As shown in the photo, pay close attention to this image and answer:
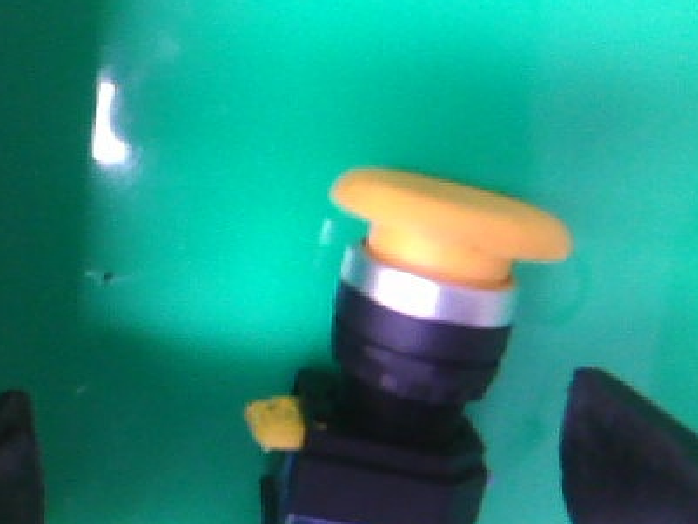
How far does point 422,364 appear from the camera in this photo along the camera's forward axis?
12.8 cm

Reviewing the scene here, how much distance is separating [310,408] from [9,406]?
4.6 cm

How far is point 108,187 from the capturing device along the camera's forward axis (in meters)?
0.138

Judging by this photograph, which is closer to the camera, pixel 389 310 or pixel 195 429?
pixel 389 310

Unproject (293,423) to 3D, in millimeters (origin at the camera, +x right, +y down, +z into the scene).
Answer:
(-9, 25, 132)

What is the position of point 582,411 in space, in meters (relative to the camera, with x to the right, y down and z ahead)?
(0.029, 0.019, 0.112)

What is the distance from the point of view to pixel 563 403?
0.521 ft

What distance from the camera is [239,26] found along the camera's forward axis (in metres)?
0.137

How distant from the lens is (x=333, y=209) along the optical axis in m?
0.145

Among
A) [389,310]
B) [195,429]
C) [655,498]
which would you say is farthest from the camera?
[195,429]

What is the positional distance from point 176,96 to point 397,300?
4.9 centimetres

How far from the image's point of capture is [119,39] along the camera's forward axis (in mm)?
134

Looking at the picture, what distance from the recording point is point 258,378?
0.148m

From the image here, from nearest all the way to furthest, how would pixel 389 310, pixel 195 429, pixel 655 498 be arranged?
1. pixel 655 498
2. pixel 389 310
3. pixel 195 429

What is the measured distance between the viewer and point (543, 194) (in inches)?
5.93

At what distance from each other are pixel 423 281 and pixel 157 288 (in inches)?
1.82

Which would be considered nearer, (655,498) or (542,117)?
(655,498)

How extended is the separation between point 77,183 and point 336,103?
0.147ft

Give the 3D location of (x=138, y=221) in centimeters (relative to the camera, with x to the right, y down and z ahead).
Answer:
(-3.5, -0.7, 14.0)

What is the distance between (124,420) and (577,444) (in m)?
0.075

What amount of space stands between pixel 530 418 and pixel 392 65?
6.8 cm

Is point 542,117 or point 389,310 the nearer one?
point 389,310

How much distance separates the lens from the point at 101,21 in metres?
0.133
